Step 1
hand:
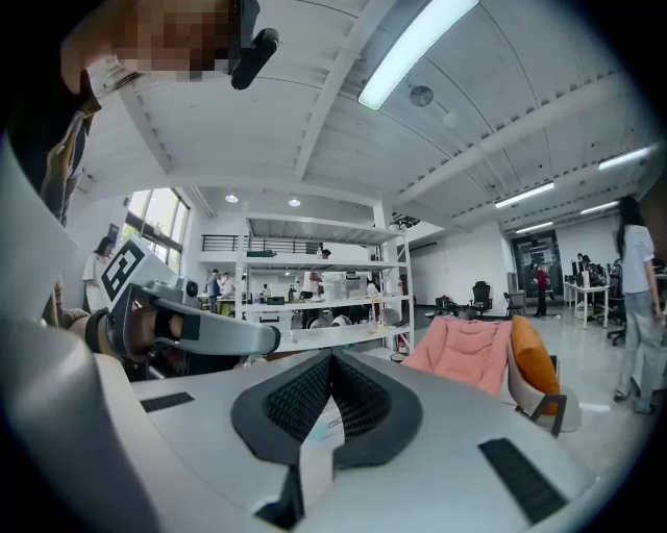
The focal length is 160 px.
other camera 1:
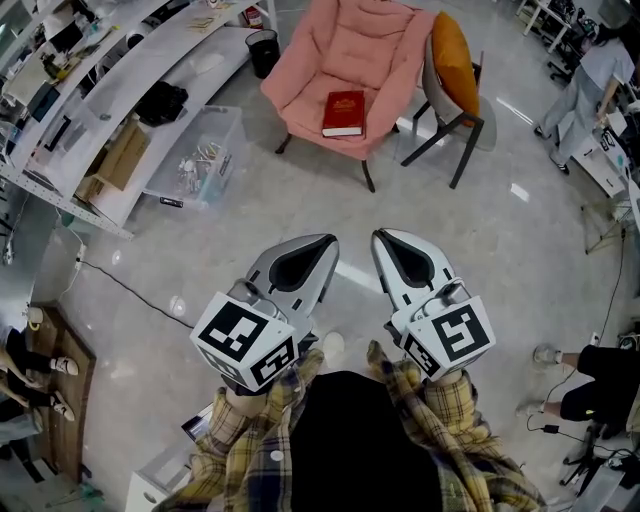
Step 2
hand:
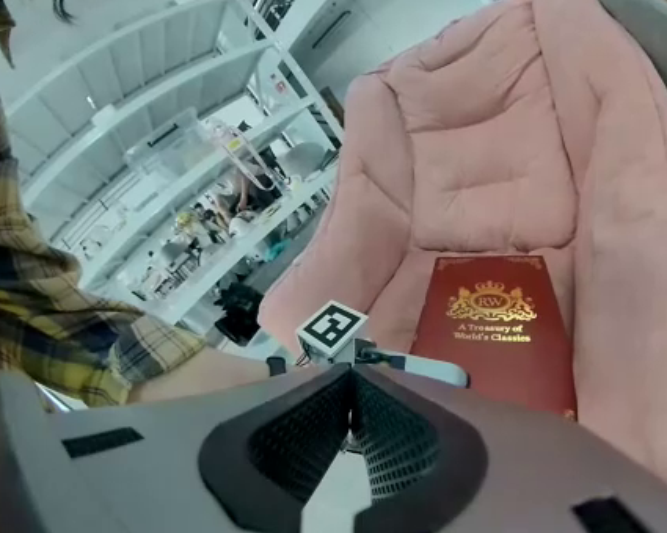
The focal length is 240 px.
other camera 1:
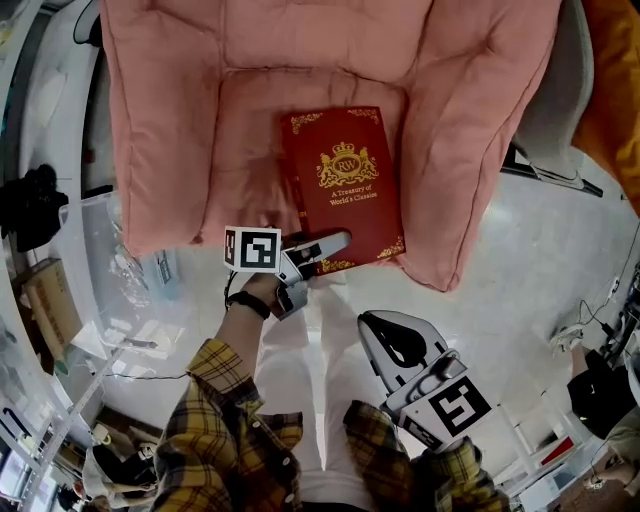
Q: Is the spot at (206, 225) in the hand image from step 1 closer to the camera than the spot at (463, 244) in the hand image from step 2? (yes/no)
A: no
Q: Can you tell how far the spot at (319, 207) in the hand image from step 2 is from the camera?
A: 2.04 m
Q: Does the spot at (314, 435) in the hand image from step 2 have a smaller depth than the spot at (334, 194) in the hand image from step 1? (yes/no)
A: yes
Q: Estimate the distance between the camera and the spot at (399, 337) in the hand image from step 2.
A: 0.40 m
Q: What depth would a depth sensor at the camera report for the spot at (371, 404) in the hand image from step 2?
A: 0.09 m
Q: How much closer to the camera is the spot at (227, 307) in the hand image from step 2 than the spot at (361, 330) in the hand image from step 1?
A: 0.55 m
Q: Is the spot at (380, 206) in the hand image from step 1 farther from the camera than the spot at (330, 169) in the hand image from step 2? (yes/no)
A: yes
